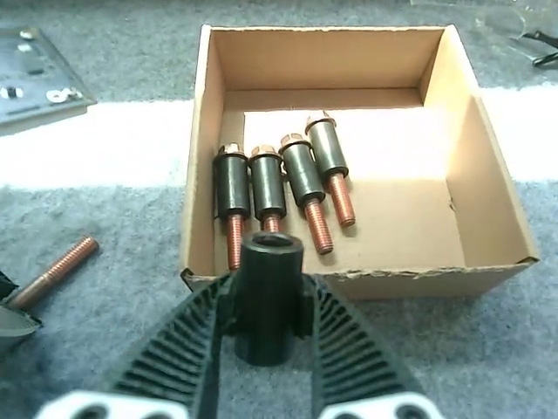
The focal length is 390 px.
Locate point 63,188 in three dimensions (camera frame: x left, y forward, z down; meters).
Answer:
(0.133, 0.233, -0.013)

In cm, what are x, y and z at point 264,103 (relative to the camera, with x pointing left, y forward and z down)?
(1.7, 27.1, -7.3)

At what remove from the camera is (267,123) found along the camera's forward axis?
0.860ft

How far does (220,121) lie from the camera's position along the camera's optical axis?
25.2 cm

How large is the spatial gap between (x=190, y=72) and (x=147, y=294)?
165 mm

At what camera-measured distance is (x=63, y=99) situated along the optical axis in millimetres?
268

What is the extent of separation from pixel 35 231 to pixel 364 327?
200 mm

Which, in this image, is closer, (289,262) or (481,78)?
(289,262)

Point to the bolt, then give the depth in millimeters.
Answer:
[55, 271], 200 millimeters

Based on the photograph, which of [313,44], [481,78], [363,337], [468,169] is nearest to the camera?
[363,337]

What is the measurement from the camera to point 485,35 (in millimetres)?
318

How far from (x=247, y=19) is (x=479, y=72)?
7.28 inches

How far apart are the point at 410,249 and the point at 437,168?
6.1 centimetres

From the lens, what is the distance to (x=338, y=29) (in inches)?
9.33

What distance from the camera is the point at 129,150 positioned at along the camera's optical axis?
0.816 ft

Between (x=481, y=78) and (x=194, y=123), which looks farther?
(x=481, y=78)

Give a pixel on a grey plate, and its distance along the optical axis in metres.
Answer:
(35, 71), 0.280 metres

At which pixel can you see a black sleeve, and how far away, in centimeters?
(271, 253), 11.5 centimeters

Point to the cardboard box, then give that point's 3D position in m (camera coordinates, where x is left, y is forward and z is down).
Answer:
(323, 57), at (-0.022, 0.254, -0.098)

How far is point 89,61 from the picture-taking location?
0.942 feet

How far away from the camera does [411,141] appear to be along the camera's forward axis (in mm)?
258
